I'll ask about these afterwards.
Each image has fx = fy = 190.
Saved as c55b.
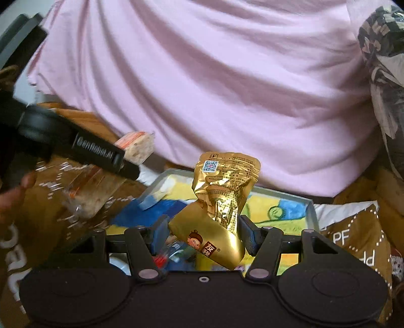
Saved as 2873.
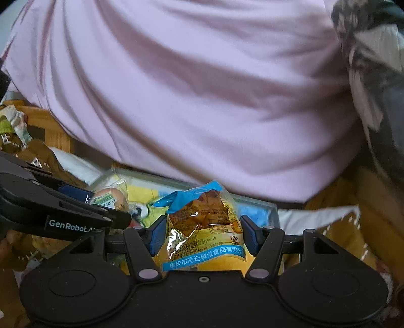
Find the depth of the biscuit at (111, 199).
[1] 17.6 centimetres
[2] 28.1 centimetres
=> 1
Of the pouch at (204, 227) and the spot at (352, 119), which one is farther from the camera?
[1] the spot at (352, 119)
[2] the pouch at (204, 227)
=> 1
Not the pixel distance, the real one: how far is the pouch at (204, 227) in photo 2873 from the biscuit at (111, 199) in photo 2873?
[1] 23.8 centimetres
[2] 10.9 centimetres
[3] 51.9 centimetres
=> 2
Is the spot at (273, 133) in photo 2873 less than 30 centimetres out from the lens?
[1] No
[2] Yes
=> 1
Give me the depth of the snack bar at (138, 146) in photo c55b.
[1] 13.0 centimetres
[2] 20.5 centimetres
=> 2
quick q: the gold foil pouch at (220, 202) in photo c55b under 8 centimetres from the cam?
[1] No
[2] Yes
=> 1
